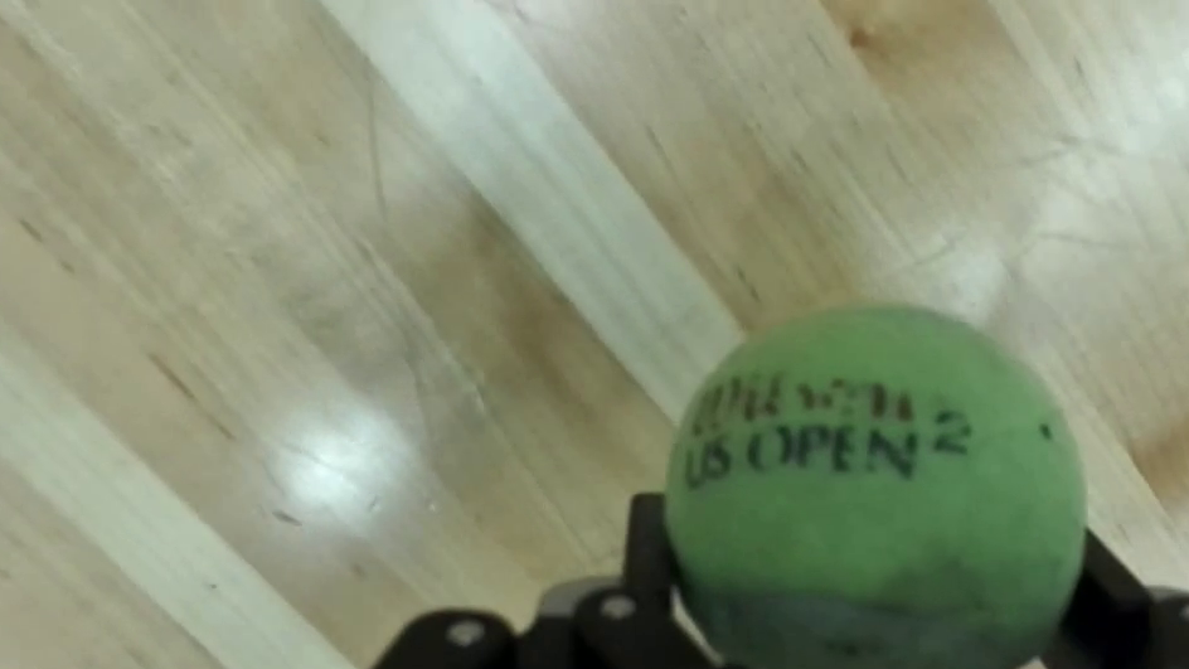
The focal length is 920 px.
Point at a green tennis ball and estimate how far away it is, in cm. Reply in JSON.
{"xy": [874, 510], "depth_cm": 11.9}
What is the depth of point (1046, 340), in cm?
21.1
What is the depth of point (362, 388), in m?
0.22
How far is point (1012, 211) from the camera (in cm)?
20.1
